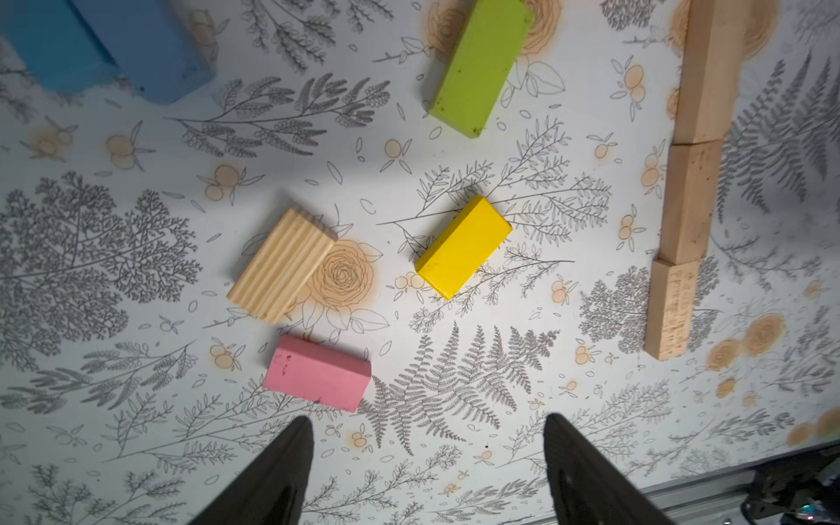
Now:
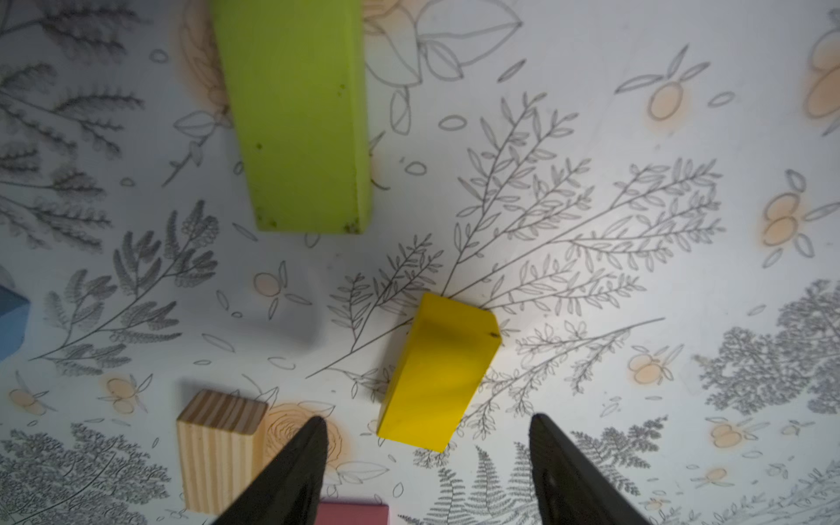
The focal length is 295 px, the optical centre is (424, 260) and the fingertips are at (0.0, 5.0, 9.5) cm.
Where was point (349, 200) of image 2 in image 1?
[484, 117]
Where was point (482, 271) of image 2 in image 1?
[507, 196]
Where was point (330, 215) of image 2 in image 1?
[470, 120]
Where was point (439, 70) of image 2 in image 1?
[529, 89]
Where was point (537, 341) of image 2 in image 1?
[516, 252]
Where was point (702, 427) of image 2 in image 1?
[573, 345]
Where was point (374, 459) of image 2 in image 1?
[384, 312]
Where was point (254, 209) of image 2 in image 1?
[421, 100]
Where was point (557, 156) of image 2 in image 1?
[558, 153]
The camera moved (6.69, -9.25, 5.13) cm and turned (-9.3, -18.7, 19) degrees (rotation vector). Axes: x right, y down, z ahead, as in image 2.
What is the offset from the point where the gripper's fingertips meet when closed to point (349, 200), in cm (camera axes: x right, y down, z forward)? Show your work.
In image 1: (484, 117)
Lens distortion: small
Corrected for the turn = (484, 117) rotated by (9.3, 18.7, -19) degrees = (533, -1)
Shift in y = -1 - 200 = -201 px
Pixels from centre = -1 - 260 = -261 px
Depth = (focal length · move down - pixels from centre · move ahead) / shift = (295 · (-9.25) - (-261) · 5.13) / (-201) = (-2728.75 - (-1338.93)) / (-201) = -1389.82 / (-201) = 6.9 cm
Right of the camera = (x - centre x) · depth / focal length = (349 - 424) · 6.9 / 295 = -1.8 cm
Down from the camera = (y - centre y) · depth / focal length = (200 - 260) · 6.9 / 295 = -1.4 cm
From the fingertips = (right, down, depth) - fingertips = (-1.8, -1.4, 6.9) - (0.0, 5.0, 9.5) = (-1.8, -6.4, -2.6) cm
Would the fingertips close on that exact spot? no
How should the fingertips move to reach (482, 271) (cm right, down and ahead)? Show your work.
In image 1: (507, 196)
Lens distortion: small
Corrected for the turn = (507, 196) rotated by (9.3, 18.7, -19) degrees = (591, 82)
Shift in y = 82 - 271 = -189 px
Pixels from centre = 82 - 260 = -178 px
Depth = (focal length · move down - pixels from centre · move ahead) / shift = (295 · (-9.25) - (-178) · 5.13) / (-189) = (-2728.75 - (-913.14)) / (-189) = -1815.61 / (-189) = 9.6 cm
Right of the camera = (x - centre x) · depth / focal length = (482 - 424) · 9.6 / 295 = 1.9 cm
Down from the camera = (y - centre y) · depth / focal length = (271 - 260) · 9.6 / 295 = 0.4 cm
From the fingertips = (right, down, depth) - fingertips = (1.9, 0.4, 9.6) - (0.0, 5.0, 9.5) = (1.9, -4.6, 0.1) cm
Would the fingertips close on that exact spot? no
